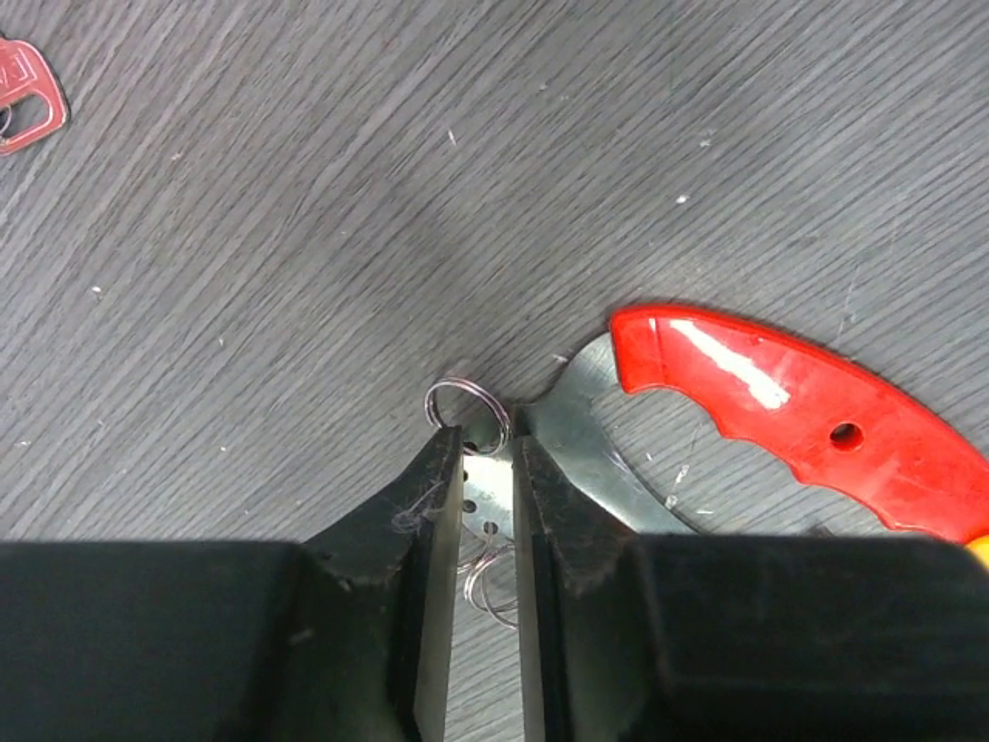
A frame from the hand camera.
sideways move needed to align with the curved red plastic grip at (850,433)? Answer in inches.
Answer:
right by 3.4 inches
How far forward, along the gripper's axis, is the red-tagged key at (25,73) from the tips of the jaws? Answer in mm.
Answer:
57 millimeters
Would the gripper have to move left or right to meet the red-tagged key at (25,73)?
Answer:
left
